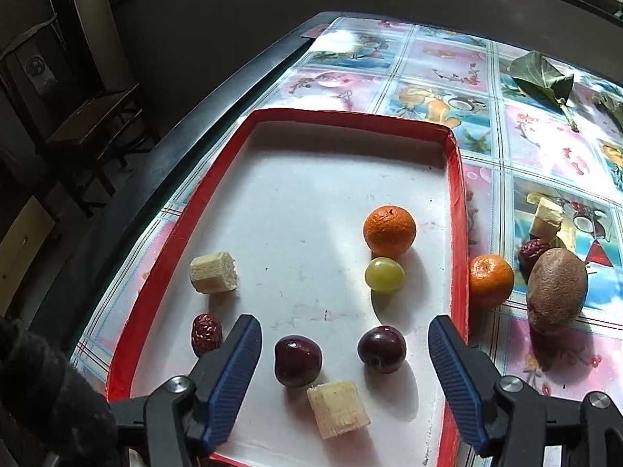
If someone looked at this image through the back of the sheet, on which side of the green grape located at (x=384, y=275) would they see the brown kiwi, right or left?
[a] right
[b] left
[b]
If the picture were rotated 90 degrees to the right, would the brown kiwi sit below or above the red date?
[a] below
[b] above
[a]
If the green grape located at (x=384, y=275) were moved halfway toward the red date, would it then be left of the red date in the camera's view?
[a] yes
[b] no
[b]
